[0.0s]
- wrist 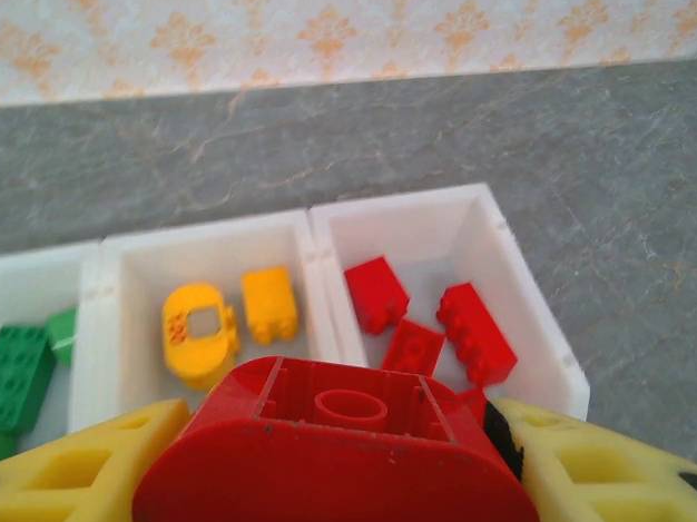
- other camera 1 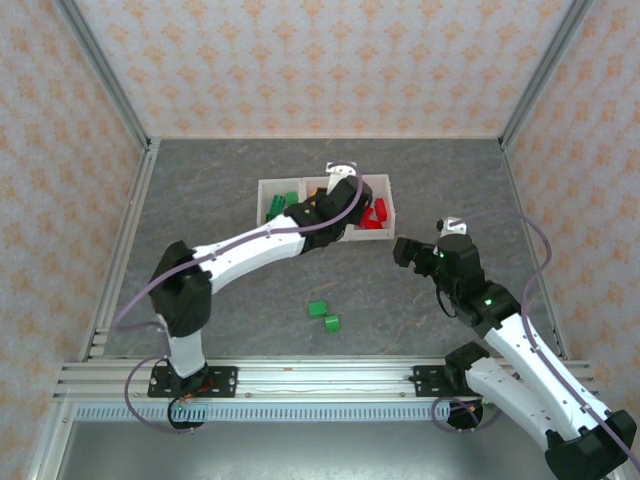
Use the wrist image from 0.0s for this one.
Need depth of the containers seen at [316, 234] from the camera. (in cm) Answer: 26
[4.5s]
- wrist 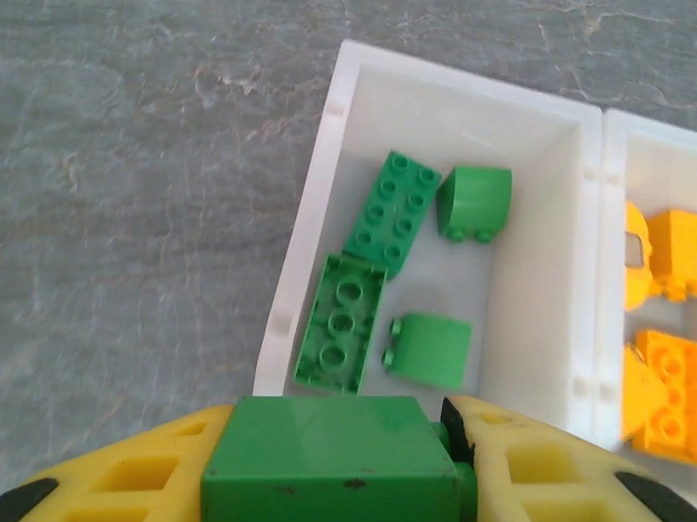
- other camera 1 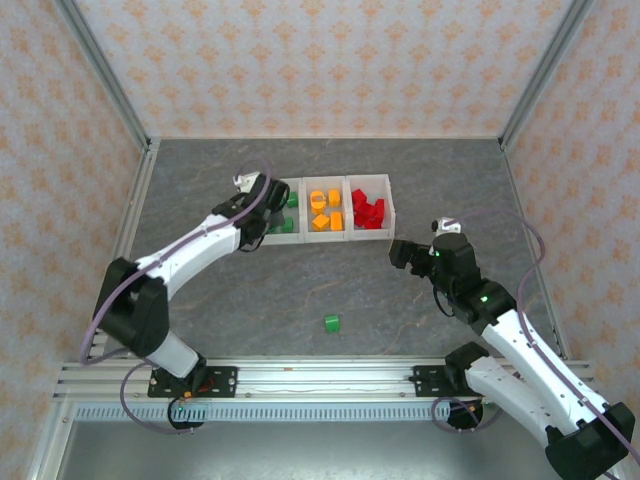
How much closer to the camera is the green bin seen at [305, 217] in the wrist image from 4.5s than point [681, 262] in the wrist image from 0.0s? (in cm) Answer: 20
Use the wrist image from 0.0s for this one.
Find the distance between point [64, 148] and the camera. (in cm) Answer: 39
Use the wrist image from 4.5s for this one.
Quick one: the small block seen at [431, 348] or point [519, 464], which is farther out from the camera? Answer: small block seen at [431, 348]
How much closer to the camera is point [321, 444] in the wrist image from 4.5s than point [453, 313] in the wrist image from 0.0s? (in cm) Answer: 23
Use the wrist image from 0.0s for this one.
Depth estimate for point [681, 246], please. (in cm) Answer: 38
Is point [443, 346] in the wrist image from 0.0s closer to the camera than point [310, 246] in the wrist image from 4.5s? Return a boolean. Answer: false
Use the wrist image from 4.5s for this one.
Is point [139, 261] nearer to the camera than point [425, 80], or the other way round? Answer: point [425, 80]
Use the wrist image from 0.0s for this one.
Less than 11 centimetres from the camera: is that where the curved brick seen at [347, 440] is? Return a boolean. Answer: true
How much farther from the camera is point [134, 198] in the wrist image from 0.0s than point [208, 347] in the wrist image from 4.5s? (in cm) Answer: 14
